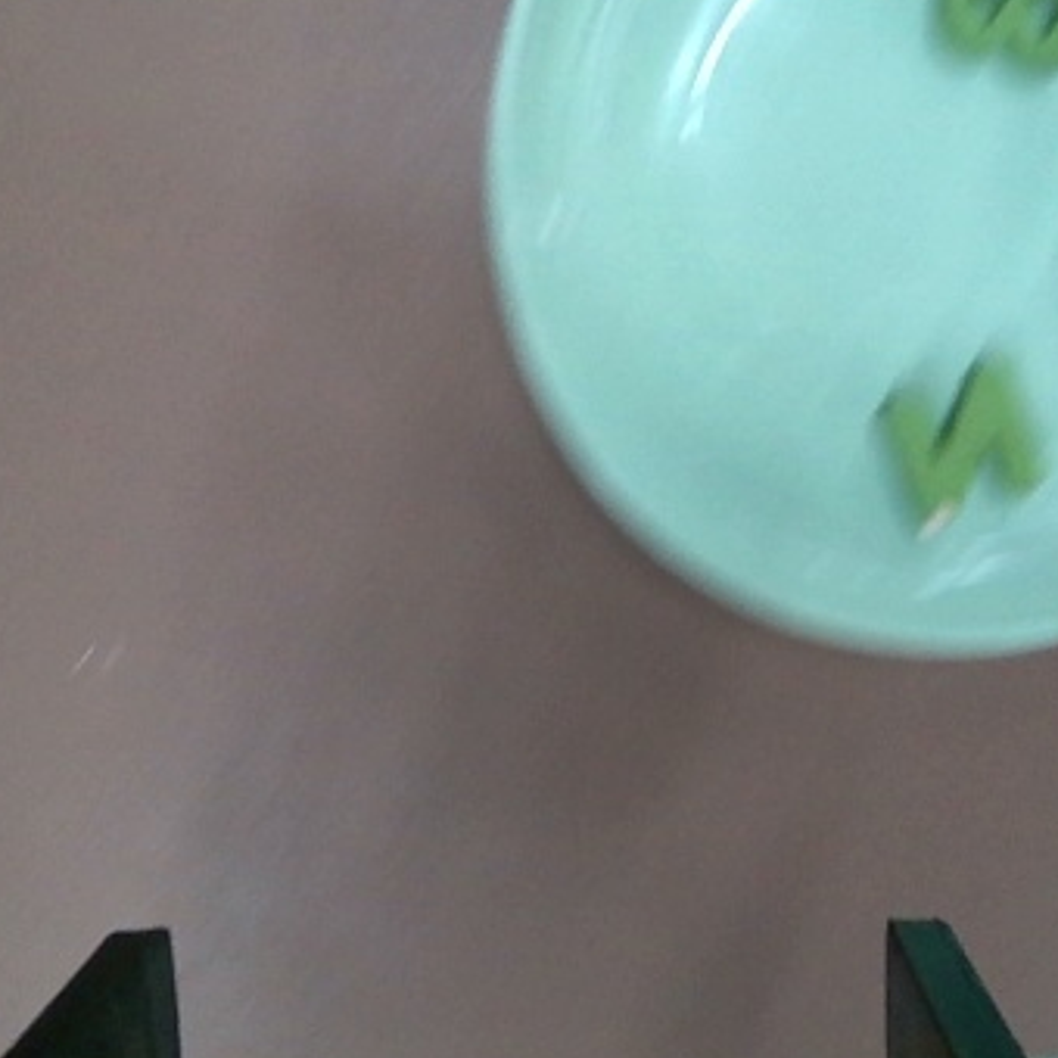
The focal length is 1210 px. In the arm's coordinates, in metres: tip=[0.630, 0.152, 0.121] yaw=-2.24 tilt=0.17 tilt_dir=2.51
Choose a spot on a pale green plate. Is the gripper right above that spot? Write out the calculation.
Pale green plate: pixel (773, 206)
Going straight down, the gripper lands at: (555, 612)
Gap right in the image ≈ 0.048 m
Gap up in the image ≈ 0.093 m
Image right, in the arm's axes = (cos(yaw), sin(yaw)) = (cos(-2.24), sin(-2.24)) = (-0.620, -0.784)
Image up, in the arm's axes = (-sin(yaw), cos(yaw)) = (0.784, -0.620)
Move = gap right * image right + gap up * image up = 0.048 * (-0.620, -0.784) + 0.093 * (0.784, -0.620) = (0.043, -0.095) m
Goal = tip + move = (0.630, 0.152) + (0.043, -0.095) = (0.673, 0.057) m
Distance to move = sqrt(0.043^2 + (-0.095)^2) = 0.104 m
Lined up (within 0.02 m)? 0.104 >= 0.02, so no
